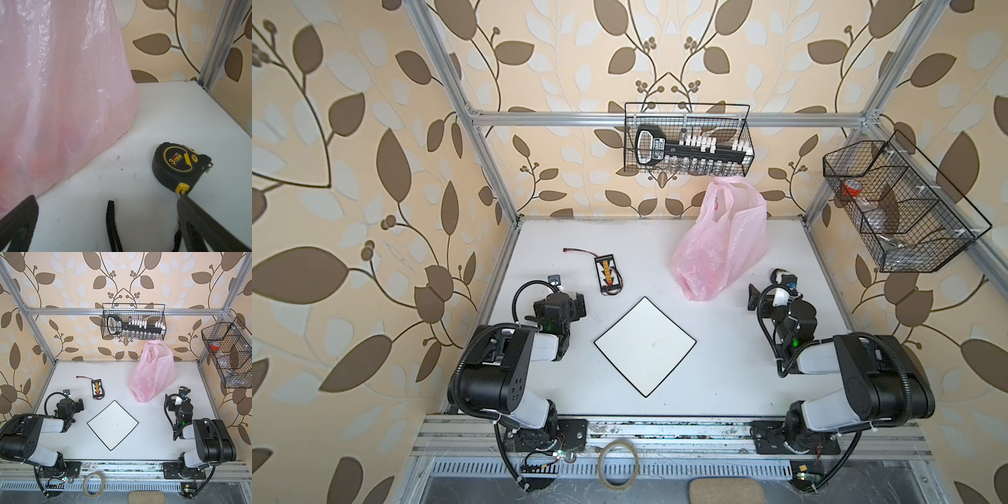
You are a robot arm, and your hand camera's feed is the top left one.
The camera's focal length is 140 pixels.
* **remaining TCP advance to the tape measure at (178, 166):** 3.0 inches.
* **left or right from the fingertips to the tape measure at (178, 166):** Right.
